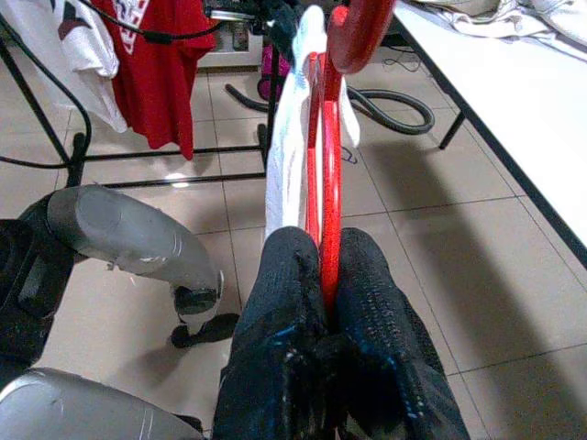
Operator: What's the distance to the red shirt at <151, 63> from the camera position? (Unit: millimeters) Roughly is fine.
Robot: 948 mm.
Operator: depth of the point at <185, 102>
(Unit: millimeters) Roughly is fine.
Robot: Depth: 1029 mm.
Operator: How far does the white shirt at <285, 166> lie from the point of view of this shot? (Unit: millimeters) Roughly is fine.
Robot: Estimated at 136 mm.
